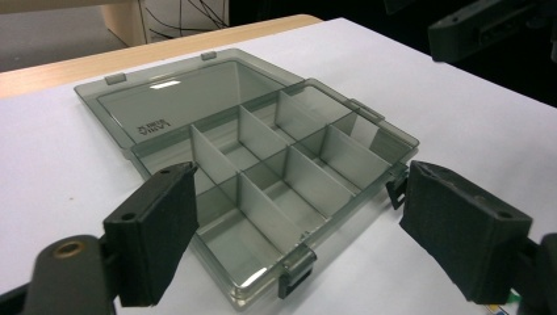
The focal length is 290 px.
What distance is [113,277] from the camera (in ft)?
0.202

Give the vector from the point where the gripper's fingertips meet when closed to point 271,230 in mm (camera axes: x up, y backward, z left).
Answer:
(-43, -84, 15)

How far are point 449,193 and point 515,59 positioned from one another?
0.908 metres

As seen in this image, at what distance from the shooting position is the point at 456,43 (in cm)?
14.6

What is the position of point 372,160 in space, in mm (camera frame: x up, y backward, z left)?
(-2, -230, -76)

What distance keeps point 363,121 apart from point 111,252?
0.253 meters

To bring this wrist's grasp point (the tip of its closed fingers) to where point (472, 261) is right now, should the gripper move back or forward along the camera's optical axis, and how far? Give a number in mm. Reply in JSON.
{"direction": "back", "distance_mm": 43}

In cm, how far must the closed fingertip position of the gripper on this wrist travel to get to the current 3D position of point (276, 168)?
11.4

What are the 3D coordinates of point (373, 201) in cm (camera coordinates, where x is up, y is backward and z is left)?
(-3.8, -24.9, -8.3)

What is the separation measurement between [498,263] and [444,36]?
0.403 feet

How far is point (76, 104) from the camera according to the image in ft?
0.942

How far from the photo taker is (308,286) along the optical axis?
0.188 meters

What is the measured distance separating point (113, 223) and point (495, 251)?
87 millimetres

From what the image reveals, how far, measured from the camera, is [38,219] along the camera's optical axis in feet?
0.639

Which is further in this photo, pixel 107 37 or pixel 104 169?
pixel 107 37

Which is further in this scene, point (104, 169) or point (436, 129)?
point (436, 129)

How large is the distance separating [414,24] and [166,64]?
86.6 cm

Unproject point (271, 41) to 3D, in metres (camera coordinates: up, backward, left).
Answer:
(0.190, -0.464, 0.012)

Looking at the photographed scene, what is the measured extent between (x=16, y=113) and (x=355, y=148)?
312 millimetres

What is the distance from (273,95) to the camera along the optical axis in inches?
10.86

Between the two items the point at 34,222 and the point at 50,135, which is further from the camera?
the point at 50,135

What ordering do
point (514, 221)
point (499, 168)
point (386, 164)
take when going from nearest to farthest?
point (514, 221), point (386, 164), point (499, 168)

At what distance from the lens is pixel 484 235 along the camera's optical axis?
66 mm

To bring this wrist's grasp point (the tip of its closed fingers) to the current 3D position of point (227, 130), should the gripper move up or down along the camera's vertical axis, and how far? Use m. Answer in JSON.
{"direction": "up", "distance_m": 0.033}

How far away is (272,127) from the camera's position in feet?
0.986

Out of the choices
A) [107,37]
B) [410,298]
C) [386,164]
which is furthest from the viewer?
[107,37]

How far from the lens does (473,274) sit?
0.070 meters
